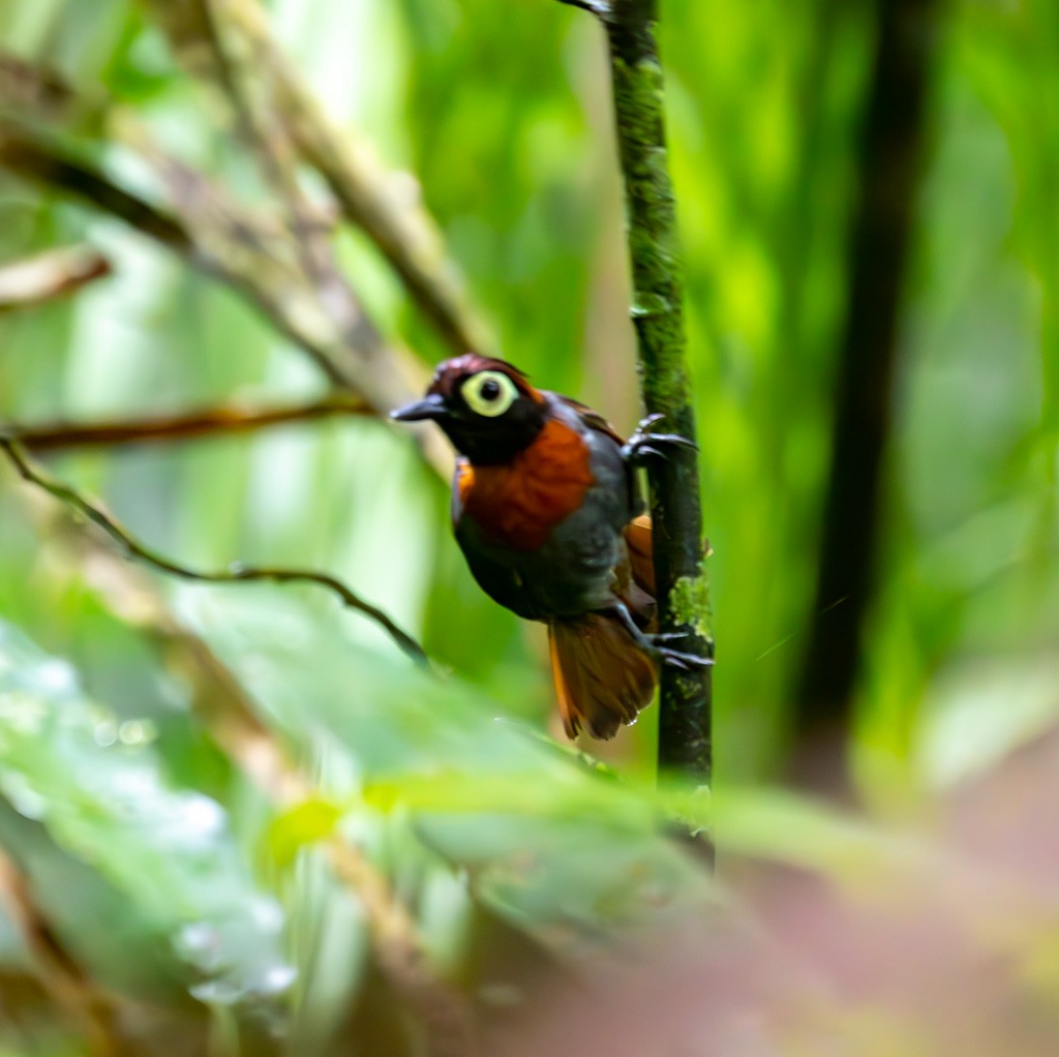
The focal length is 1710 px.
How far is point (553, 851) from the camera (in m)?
0.359
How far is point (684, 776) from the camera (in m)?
0.336
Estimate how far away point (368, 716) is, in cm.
40.7
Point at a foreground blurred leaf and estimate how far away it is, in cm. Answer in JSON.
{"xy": [457, 777], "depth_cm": 35.1}
